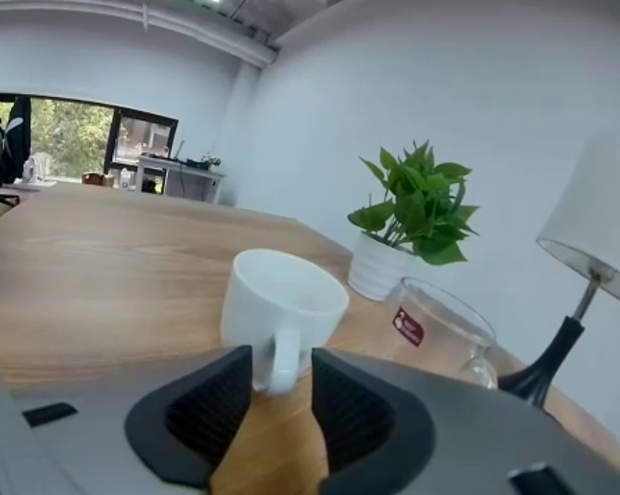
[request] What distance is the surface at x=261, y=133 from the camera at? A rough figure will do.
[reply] 2.1 metres
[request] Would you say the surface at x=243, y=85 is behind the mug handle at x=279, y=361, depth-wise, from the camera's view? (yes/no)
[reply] Yes
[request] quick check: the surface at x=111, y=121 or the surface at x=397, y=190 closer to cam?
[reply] The surface at x=397, y=190
